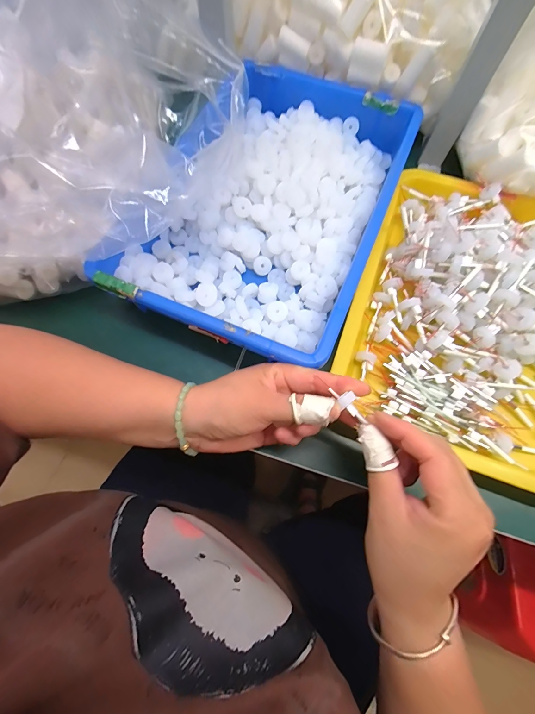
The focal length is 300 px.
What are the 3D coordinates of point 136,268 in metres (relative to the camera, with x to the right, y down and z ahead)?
(-0.135, -0.091, 0.312)

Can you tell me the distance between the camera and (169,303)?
0.275 m

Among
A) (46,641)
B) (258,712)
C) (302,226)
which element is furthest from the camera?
(302,226)

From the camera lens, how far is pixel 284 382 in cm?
25.6

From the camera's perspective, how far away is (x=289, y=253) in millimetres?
339

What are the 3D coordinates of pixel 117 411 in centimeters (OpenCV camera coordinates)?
(-11.6, 4.3, 23.5)

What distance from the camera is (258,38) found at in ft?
1.266

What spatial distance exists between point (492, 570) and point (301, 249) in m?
0.605

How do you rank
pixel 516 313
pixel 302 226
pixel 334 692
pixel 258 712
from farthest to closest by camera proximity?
pixel 302 226, pixel 516 313, pixel 334 692, pixel 258 712

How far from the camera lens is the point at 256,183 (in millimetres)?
350

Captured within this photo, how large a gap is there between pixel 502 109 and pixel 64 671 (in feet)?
1.915

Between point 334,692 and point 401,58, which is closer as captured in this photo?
point 334,692

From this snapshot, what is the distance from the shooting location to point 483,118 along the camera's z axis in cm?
33.9

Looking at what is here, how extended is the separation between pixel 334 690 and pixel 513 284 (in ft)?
1.187

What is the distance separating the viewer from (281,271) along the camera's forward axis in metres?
0.348

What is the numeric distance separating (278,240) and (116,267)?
6.84 inches

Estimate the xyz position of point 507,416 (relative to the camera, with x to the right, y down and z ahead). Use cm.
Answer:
(22.2, 5.6, 28.1)

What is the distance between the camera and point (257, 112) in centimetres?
41.1

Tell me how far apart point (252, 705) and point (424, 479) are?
178 mm

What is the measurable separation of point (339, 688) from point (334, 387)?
221 mm

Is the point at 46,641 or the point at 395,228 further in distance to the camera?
the point at 395,228

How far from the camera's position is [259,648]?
22.4cm

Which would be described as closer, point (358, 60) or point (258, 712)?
point (258, 712)
